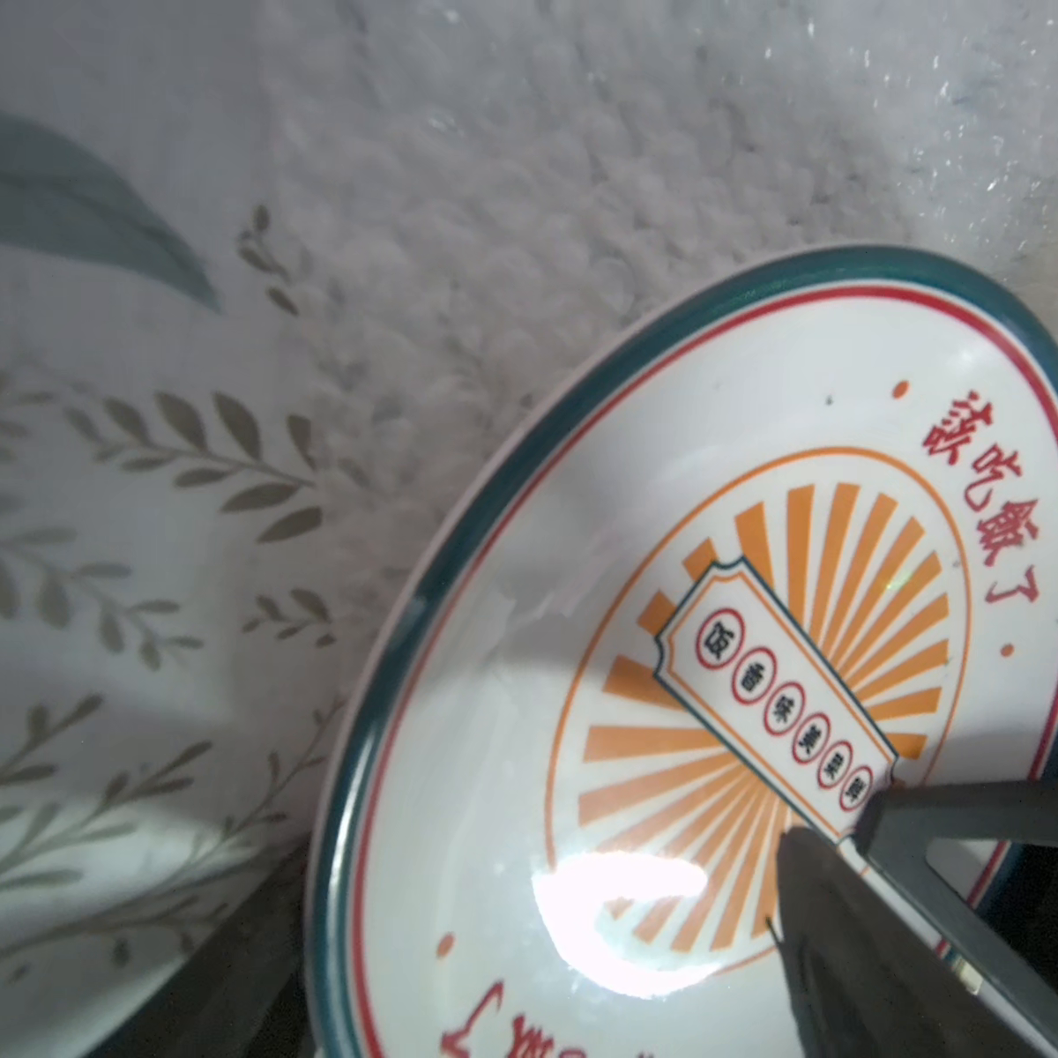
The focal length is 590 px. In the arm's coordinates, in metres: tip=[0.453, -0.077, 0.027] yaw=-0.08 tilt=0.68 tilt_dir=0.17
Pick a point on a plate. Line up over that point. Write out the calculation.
Plate: at (749, 600)
Spot straight below the gripper: (566, 846)
Offset right in the picture ≈ 0.041 m
Offset up in the picture ≈ 0.030 m
Picture right, in the arm's axes = (cos(yaw), sin(yaw)) = (cos(-0.08), sin(-0.08)) = (0.997, -0.080)
Picture up, in the arm's axes = (-sin(yaw), cos(yaw)) = (0.080, 0.997)
Move = offset right * picture right + offset up * picture up = 0.041 * (0.997, -0.080) + 0.030 * (0.080, 0.997) = (0.043, 0.027) m
New position = tip + move = (0.453, -0.077) + (0.043, 0.027) = (0.496, -0.050) m
Length of the move = sqrt(0.043^2 + 0.027^2) = 0.051 m
Already lined up (within 0.02 m)? 0.051 >= 0.02, so no
